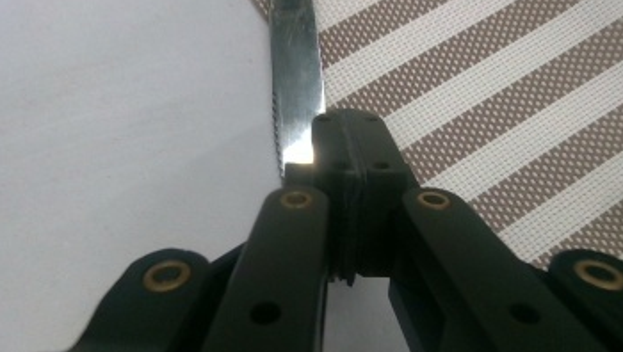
[INFO] estimated depth of the spot at (476, 25) (mm): 121
[INFO] the steel blade located at (294, 64) rearward offset from the spot at (155, 258) (mm): 48
[INFO] camera proximity the spot at (344, 203) vs the spot at (590, 216): spot at (344, 203)
[INFO] the white table located at (91, 100) depth from viewpoint (mm): 116
[INFO] distance from camera to the spot at (588, 11) (mm): 121
[INFO] the white table located at (91, 100)–the spot at (155, 258) distance (mm): 72
